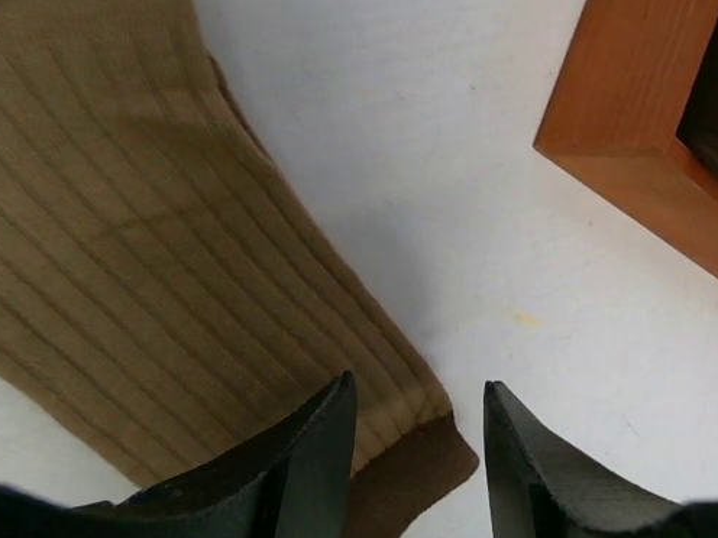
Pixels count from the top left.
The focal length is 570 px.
Operator: Distance between end-effector fingertips and the tan-brown sock at (x=154, y=235), in inches?
Robot: 2.9 inches
